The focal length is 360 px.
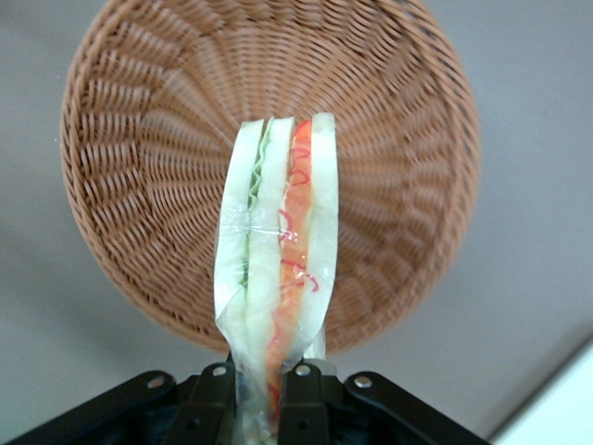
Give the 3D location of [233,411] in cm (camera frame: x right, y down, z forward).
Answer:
(-2.0, 5.6, 10.9)

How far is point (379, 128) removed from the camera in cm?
27.1

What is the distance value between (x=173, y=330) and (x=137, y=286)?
0.150 feet

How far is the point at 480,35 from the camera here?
0.845 feet

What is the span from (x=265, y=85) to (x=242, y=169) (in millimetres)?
139

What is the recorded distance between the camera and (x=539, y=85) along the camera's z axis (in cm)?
26.2

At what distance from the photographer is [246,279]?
13.7 centimetres

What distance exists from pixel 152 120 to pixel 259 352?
9.19 inches

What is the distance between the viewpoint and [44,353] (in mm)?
379

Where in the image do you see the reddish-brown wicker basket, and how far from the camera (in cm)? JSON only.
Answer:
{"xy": [131, 139], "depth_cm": 29.1}

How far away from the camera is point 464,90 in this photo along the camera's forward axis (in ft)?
0.71

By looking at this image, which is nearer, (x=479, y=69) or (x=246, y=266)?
(x=246, y=266)

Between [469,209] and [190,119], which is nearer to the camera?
[469,209]

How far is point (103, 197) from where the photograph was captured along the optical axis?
11.12 inches

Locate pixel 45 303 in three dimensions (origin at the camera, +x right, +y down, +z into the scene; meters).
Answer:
(-0.257, 0.077, 0.362)

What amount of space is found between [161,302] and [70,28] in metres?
0.23

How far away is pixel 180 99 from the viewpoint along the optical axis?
282 mm

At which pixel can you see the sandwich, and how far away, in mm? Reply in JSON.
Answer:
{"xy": [279, 269], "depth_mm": 136}

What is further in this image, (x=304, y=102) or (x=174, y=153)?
(x=174, y=153)
